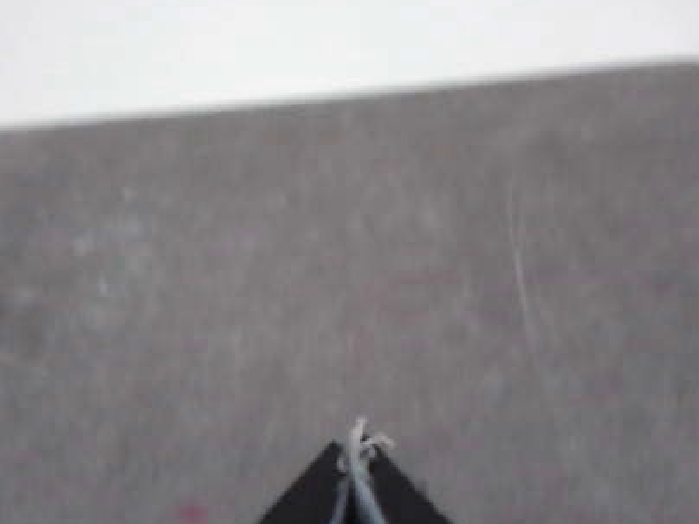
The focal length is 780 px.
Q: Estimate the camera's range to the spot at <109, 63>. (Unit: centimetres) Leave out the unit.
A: 71.5
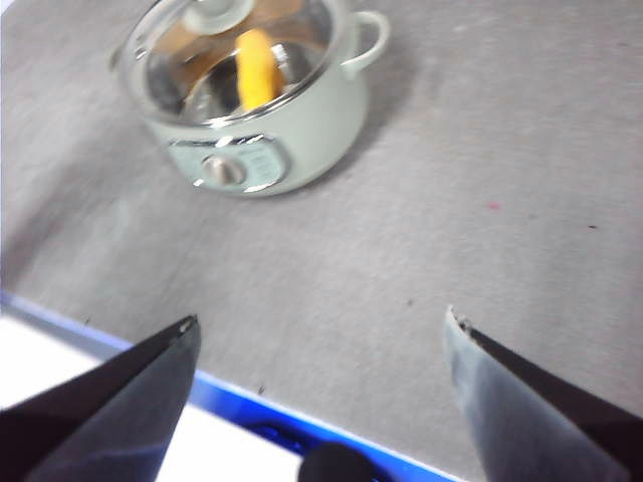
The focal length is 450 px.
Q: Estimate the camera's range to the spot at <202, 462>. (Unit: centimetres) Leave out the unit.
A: 40.3
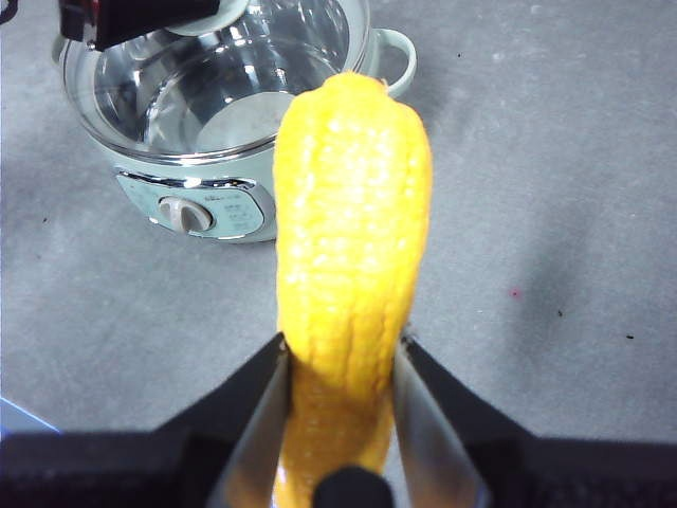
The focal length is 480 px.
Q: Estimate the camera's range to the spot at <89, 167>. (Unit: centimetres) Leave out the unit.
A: 49.7
